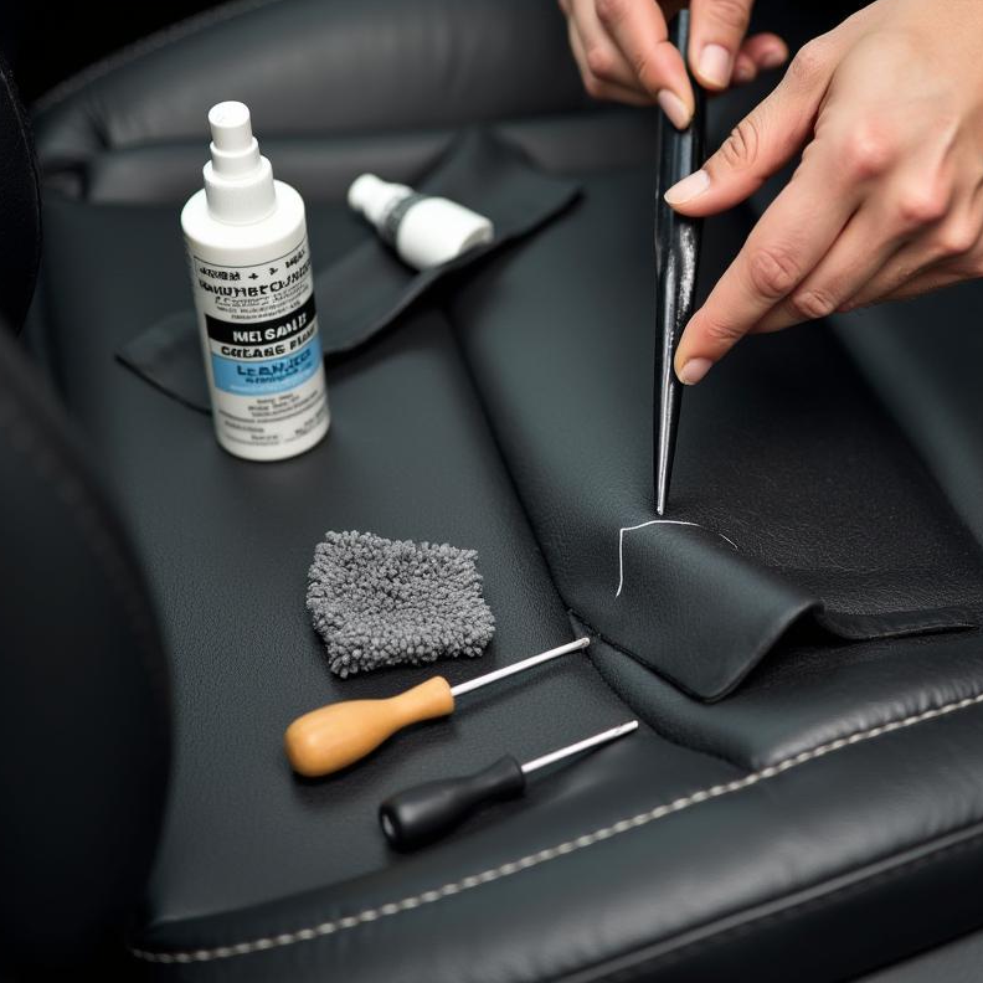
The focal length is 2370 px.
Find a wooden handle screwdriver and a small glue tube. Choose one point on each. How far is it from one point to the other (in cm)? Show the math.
Wooden handle screwdriver: pixel (385, 716), depth ≈ 88.4 cm
Small glue tube: pixel (418, 222), depth ≈ 111.5 cm
Difference in the image plane ≈ 19.7 cm
Depth difference = 111.5 - 88.4 = 23.1 cm
Straight-line distance = sqrt(difference in the image plane^2 + depth difference^2) = sqrt(19.7^2 + 23.1^2) = 30.4 cm
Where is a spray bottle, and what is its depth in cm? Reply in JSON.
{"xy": [255, 299], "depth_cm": 97.0}
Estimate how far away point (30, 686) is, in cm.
74.3
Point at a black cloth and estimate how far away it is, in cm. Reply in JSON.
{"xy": [376, 268], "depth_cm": 112.0}
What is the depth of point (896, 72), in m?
0.90
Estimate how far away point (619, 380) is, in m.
1.04
